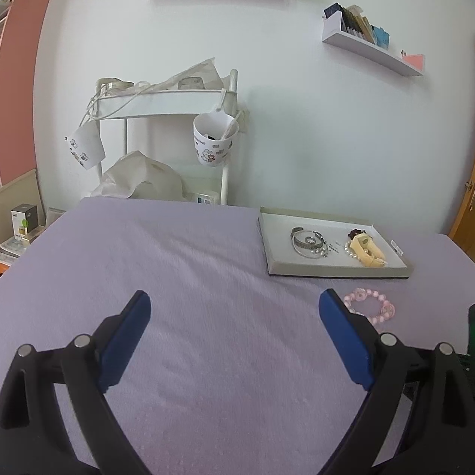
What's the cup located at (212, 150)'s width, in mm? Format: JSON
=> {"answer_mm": 89}
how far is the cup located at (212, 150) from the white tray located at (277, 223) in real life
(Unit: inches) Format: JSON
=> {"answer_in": 8.2}
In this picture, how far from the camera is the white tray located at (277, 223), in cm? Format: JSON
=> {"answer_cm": 47.3}
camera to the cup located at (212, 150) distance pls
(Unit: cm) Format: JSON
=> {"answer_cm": 47.5}
